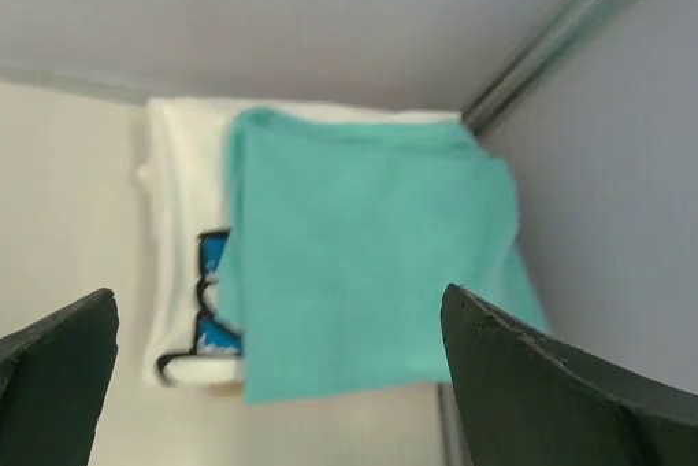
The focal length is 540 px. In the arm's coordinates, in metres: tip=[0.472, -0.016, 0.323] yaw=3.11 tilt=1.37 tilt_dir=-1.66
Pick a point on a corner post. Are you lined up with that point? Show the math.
Corner post: at (585, 11)
Going straight down, the gripper lands at: (170, 435)
Offset right in the picture: about 0.275 m
Offset up in the picture: about 0.307 m
Picture right, in the arm's axes = (cos(yaw), sin(yaw)) = (cos(3.11), sin(3.11)) = (-1.000, 0.032)
Picture up, in the arm's axes = (-sin(yaw), cos(yaw)) = (-0.032, -1.000)
Move = offset right * picture right + offset up * picture up = 0.275 * (-1.000, 0.032) + 0.307 * (-0.032, -1.000) = (-0.285, -0.298) m
Target = tip + move = (0.472, -0.016) + (-0.285, -0.298) = (0.187, -0.314) m
Distance to move = sqrt((-0.285)^2 + (-0.298)^2) = 0.412 m
Lined up (within 0.02 m)? 0.412 >= 0.02, so no
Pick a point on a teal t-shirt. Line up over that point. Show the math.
Teal t-shirt: at (363, 250)
Going straight down, the gripper lands at: (170, 435)
Offset right in the picture: about 0.117 m
Offset up in the picture: about 0.121 m
Picture right, in the arm's axes = (cos(yaw), sin(yaw)) = (cos(3.11), sin(3.11)) = (-1.000, 0.032)
Picture up, in the arm's axes = (-sin(yaw), cos(yaw)) = (-0.032, -1.000)
Move = offset right * picture right + offset up * picture up = 0.117 * (-1.000, 0.032) + 0.121 * (-0.032, -1.000) = (-0.121, -0.117) m
Target = tip + move = (0.472, -0.016) + (-0.121, -0.117) = (0.351, -0.133) m
Distance to move = sqrt((-0.121)^2 + (-0.117)^2) = 0.168 m
Lined up before moving (within 0.02 m)? 0.168 >= 0.02, so no
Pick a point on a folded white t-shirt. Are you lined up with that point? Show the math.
Folded white t-shirt: at (179, 189)
Going straight down, the gripper lands at: (170, 435)
Offset right in the picture: about -0.018 m
Offset up in the picture: about 0.164 m
Picture right, in the arm's axes = (cos(yaw), sin(yaw)) = (cos(3.11), sin(3.11)) = (-1.000, 0.032)
Picture up, in the arm's axes = (-sin(yaw), cos(yaw)) = (-0.032, -1.000)
Move = offset right * picture right + offset up * picture up = -0.018 * (-1.000, 0.032) + 0.164 * (-0.032, -1.000) = (0.013, -0.165) m
Target = tip + move = (0.472, -0.016) + (0.013, -0.165) = (0.485, -0.181) m
Distance to move = sqrt(0.013^2 + (-0.165)^2) = 0.166 m
Lined up (within 0.02 m)? 0.166 >= 0.02, so no
